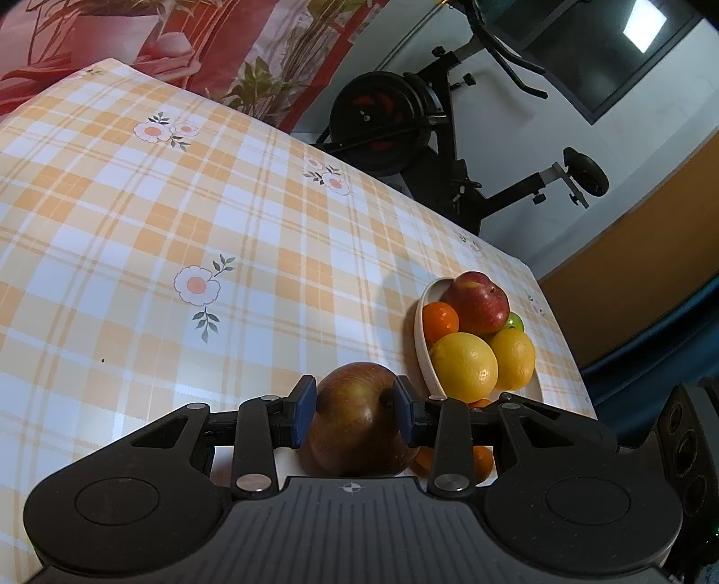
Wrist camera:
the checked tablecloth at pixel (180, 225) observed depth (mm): 212
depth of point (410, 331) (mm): 297
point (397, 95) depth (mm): 1143
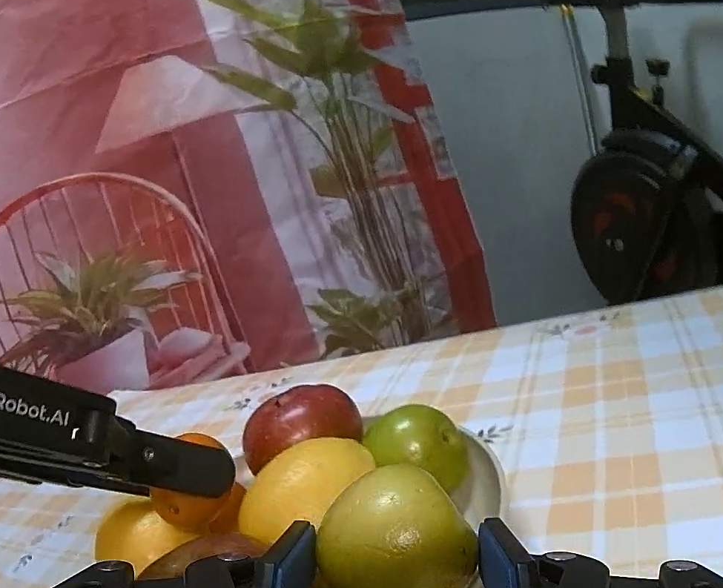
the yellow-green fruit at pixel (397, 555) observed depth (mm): 112
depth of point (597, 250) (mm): 1358
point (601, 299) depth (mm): 1552
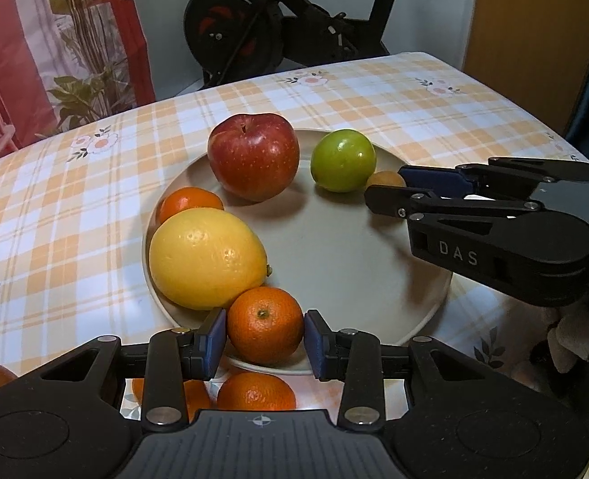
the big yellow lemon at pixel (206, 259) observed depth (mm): 155
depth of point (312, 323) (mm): 132
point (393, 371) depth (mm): 97
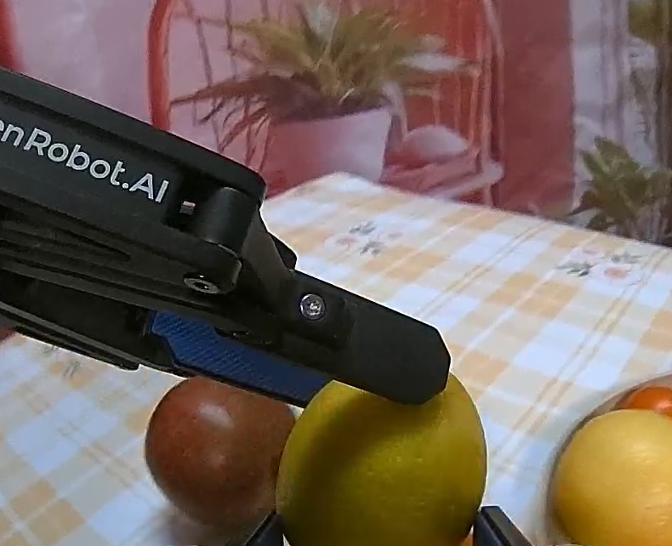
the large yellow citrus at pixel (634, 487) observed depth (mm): 178
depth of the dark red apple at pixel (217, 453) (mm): 225
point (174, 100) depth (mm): 658
